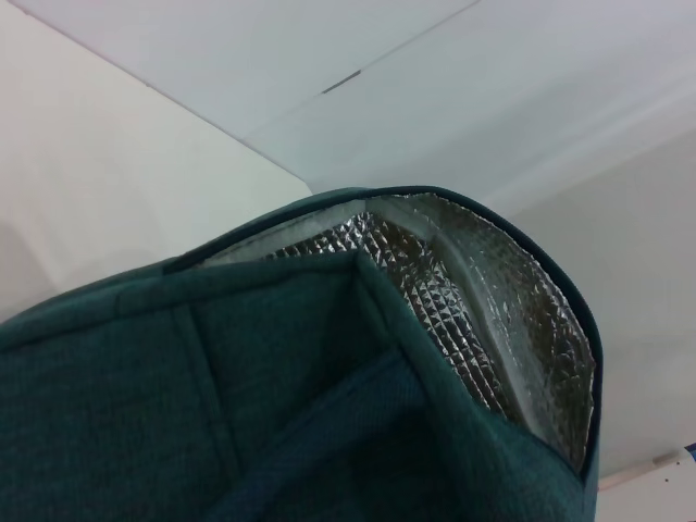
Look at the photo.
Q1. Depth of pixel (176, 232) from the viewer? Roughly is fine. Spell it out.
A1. four hundred seventy-nine millimetres

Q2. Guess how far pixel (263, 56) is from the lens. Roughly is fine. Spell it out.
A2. five hundred sixty millimetres

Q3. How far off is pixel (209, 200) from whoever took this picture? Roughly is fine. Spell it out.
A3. five hundred fifty-three millimetres

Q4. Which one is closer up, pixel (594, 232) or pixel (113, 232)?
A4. pixel (113, 232)

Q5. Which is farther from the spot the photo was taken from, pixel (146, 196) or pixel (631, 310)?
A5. pixel (631, 310)

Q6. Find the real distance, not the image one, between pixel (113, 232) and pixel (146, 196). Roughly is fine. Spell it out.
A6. sixty-two millimetres

